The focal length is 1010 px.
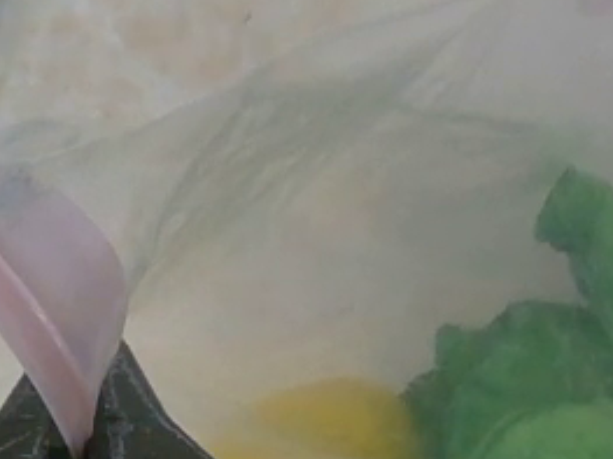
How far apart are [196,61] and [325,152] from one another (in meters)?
0.065

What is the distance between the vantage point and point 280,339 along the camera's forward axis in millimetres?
392

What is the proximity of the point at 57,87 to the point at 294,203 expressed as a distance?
116 millimetres

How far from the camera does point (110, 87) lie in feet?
1.355

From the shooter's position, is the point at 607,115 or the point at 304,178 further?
the point at 304,178

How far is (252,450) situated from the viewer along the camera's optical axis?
1.242 ft

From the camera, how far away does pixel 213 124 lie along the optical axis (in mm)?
396

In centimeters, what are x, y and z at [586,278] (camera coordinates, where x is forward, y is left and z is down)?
(36.2, -9.1, 1.6)

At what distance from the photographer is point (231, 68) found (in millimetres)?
399

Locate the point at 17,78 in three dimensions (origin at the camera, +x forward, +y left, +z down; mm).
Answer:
(426, 126, -66)

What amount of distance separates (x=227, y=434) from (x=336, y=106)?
130mm

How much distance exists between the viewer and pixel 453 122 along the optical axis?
38.2cm

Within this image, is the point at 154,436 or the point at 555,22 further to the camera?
the point at 555,22

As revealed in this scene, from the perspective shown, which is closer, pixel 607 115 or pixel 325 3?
pixel 607 115

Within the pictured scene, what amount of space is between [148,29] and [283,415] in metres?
0.165

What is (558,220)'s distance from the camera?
371 mm

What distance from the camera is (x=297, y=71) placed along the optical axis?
0.390m

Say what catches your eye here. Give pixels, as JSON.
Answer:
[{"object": "clear zip-top bag", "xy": [569, 206]}, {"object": "yellow citrus", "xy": [325, 448]}]
